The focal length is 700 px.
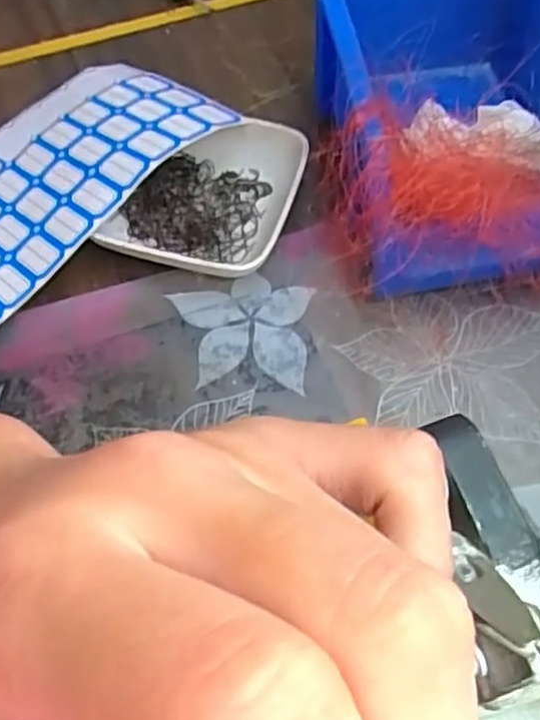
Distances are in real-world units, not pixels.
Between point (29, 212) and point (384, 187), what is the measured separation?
0.183 metres

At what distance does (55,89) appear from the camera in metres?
0.417

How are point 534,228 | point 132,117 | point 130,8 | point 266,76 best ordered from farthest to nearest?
point 130,8, point 266,76, point 132,117, point 534,228

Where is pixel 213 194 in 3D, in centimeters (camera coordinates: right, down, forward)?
(-2.9, -8.8, 38.1)

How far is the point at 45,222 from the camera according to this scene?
0.350 meters

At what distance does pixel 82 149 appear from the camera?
371mm

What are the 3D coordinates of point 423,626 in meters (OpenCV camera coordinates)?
(0.016, 0.028, 0.072)

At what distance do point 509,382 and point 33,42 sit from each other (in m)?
0.362

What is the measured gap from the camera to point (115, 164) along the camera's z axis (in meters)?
0.354

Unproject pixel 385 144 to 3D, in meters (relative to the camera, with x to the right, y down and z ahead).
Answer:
(0.047, -0.086, 0.285)

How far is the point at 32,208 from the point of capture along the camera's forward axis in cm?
36.1

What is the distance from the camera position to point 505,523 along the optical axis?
0.147 m

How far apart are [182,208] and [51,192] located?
0.214 feet

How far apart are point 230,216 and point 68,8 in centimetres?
21.8

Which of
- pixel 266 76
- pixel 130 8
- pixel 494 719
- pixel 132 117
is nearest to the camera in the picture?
pixel 494 719

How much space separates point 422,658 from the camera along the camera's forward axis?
0.072m

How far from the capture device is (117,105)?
0.392 metres

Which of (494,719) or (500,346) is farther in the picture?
(500,346)

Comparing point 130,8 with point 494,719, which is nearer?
point 494,719

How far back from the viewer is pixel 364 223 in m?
0.286

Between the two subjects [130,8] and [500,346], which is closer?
[500,346]

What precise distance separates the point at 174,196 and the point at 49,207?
63mm

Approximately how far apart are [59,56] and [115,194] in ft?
0.528
